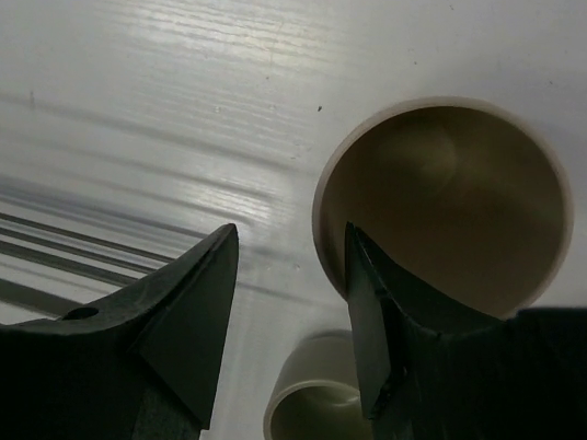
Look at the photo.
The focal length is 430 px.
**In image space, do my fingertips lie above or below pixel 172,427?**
above

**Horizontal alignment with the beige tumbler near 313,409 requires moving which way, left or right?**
right

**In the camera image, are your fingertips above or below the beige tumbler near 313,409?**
above

